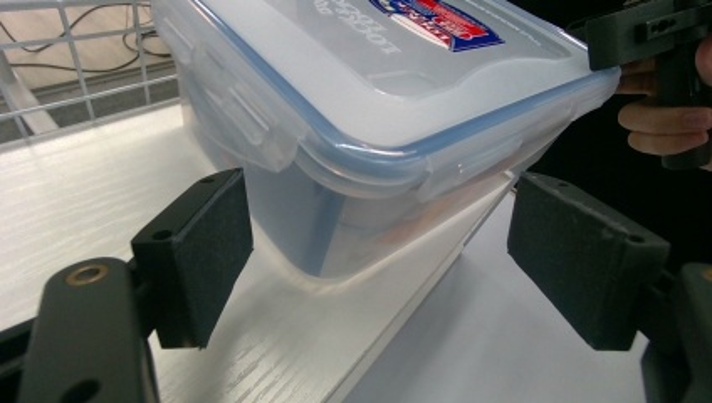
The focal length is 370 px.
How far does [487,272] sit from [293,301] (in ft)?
0.773

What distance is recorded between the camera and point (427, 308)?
1.233 feet

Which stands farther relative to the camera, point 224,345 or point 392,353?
point 392,353

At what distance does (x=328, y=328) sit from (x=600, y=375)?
11.57 inches

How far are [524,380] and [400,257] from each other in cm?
16.7

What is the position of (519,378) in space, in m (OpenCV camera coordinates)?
(0.158, 0.171, 0.351)

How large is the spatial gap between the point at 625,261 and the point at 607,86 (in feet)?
0.613

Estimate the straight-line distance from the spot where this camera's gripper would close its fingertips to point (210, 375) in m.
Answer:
0.236

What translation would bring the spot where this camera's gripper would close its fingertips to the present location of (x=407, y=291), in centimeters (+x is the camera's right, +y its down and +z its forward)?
(4.1, 8.8, 25.3)

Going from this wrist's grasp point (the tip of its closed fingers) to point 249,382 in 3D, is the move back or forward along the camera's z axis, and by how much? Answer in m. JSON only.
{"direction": "forward", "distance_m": 0.163}

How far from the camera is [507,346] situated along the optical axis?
0.370 m

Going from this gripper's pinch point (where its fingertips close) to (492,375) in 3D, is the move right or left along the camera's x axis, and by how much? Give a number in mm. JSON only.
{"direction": "right", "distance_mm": 121}

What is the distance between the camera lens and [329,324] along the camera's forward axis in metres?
0.321

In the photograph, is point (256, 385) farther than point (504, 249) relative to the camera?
No

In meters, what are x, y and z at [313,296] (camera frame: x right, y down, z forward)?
(-0.040, 0.087, 0.336)

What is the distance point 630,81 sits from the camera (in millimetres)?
287

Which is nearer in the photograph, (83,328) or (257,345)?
(83,328)

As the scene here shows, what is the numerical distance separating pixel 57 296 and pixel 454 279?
0.389m

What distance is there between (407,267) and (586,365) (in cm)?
21.6

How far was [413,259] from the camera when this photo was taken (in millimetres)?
394

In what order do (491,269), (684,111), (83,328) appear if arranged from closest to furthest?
(83,328) → (684,111) → (491,269)

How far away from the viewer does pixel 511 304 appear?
0.408 metres

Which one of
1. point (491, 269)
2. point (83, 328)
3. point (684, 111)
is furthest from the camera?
point (491, 269)

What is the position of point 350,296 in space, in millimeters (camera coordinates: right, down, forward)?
(-6, 90, 346)

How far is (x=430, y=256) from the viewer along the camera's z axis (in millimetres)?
404

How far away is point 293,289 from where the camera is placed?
33.5 cm

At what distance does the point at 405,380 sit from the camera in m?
0.321
